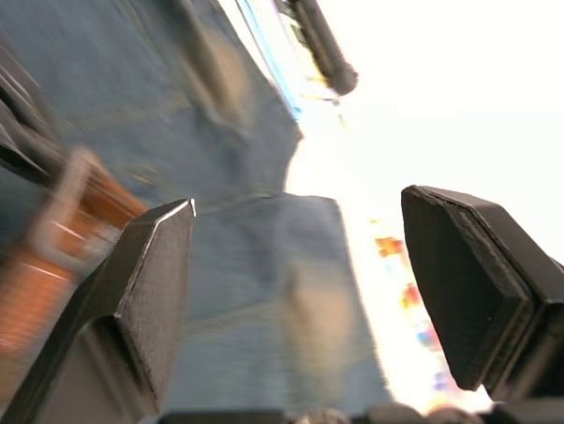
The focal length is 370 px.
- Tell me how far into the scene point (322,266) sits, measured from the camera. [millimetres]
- About 418 millimetres from the camera.
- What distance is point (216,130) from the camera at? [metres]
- Point (216,130) sits about 0.33 metres away.
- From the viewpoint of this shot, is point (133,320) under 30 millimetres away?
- no
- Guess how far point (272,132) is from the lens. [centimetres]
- Estimated at 43 centimetres.
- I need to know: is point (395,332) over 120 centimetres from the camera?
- no
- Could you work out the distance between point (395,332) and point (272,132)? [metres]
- Looks like 0.35 metres.
